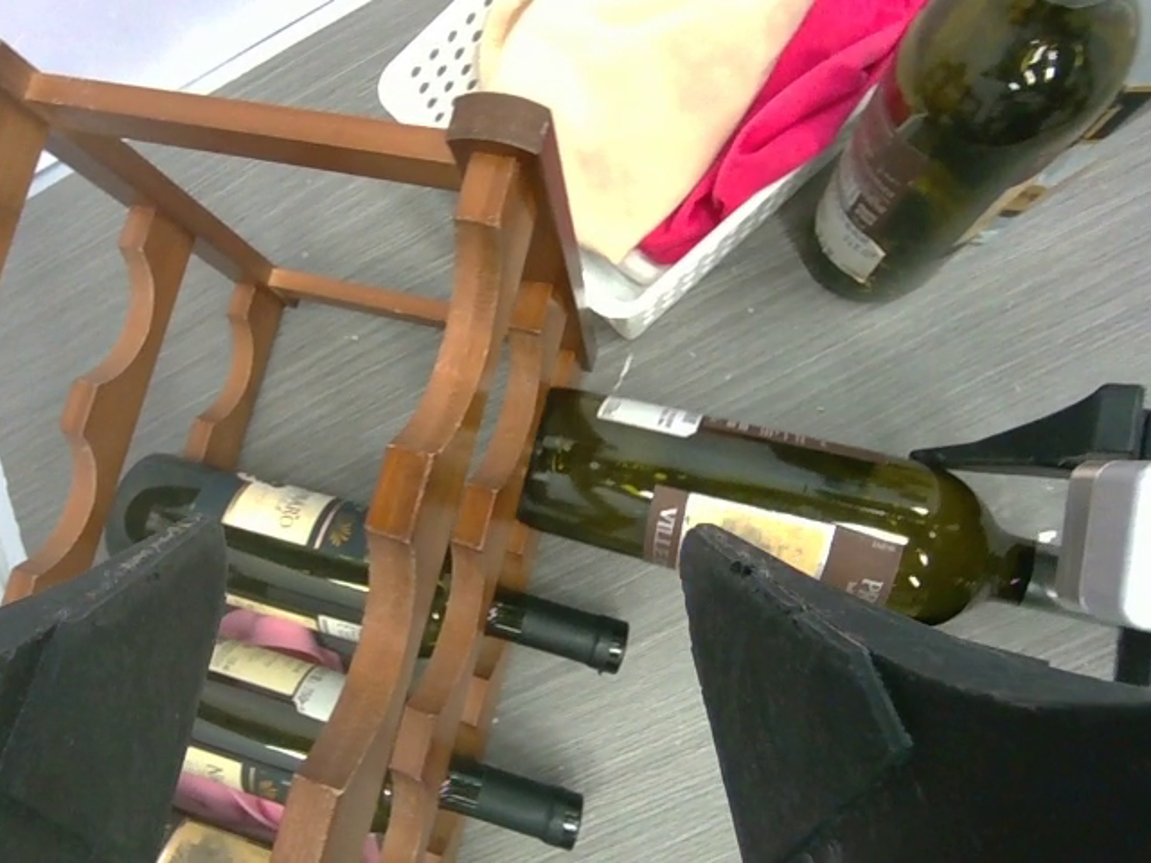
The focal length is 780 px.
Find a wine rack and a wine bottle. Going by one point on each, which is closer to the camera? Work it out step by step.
Wine rack: at (11, 112), depth ≈ 28.5 cm
Wine bottle: at (641, 468), depth ≈ 34.2 cm
Depths: 28.5 < 34.2
Closer to the camera: wine rack
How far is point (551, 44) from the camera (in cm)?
41.2
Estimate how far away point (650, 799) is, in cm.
43.6
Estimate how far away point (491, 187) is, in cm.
23.9
